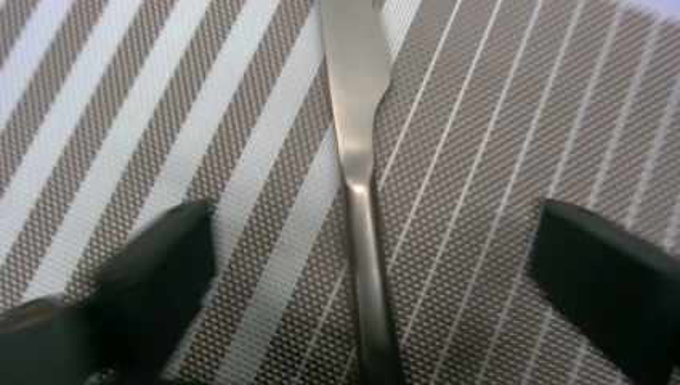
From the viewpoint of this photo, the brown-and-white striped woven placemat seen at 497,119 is 0.114 m away.
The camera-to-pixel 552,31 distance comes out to 0.116 m.
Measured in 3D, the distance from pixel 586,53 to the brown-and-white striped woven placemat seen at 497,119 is 0.038 m.
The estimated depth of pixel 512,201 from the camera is 0.111 m.
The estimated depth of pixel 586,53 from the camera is 0.115 m.
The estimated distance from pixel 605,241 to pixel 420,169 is 0.054 m.
